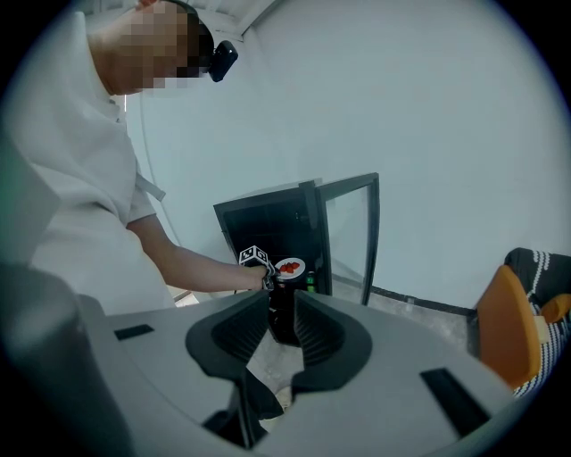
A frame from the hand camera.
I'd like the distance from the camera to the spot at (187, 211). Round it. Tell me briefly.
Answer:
The spot at (187, 211) sits 28 inches from the camera.
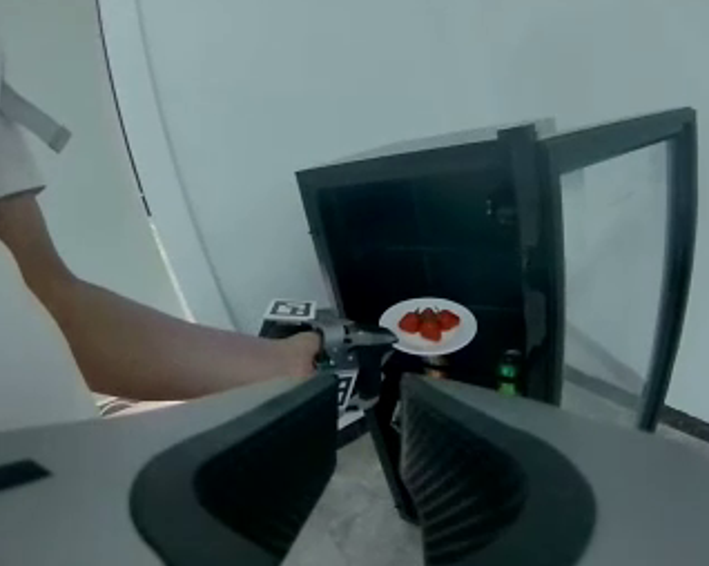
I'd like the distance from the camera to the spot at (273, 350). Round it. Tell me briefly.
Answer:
The spot at (273, 350) sits 16 inches from the camera.
